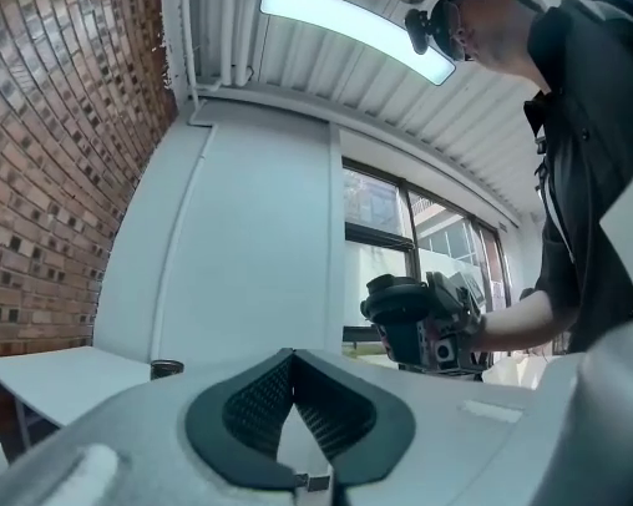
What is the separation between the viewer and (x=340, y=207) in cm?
126.6

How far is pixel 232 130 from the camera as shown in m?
1.188

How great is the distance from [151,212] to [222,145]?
0.669 m

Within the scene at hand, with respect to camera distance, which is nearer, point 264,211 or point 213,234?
point 213,234

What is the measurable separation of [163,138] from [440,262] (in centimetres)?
287.9

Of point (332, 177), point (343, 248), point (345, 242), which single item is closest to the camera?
point (343, 248)

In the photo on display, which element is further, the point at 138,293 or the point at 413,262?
the point at 413,262

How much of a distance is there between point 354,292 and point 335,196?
759 millimetres

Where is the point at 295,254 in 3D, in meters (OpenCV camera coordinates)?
(-0.116, 0.010, 1.069)

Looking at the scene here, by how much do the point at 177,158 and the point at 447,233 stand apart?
2.948m

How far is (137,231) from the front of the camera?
0.774 metres

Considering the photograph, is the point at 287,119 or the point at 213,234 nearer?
the point at 213,234

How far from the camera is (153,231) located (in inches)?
31.89

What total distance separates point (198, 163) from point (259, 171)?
1.323ft

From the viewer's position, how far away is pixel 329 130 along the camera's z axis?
1.518 m

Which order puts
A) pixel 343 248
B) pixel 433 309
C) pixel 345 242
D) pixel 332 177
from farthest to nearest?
pixel 345 242
pixel 332 177
pixel 343 248
pixel 433 309

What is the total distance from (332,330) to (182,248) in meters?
0.929

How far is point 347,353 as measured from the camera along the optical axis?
4.262 ft

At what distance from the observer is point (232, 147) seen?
113.9 centimetres

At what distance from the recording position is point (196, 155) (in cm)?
102.9

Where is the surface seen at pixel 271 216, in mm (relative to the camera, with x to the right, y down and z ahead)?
(-267, -221, 1085)

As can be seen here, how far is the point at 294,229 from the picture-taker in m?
1.113

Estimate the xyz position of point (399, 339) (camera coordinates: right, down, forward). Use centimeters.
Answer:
(12.1, 12.2, 25.0)
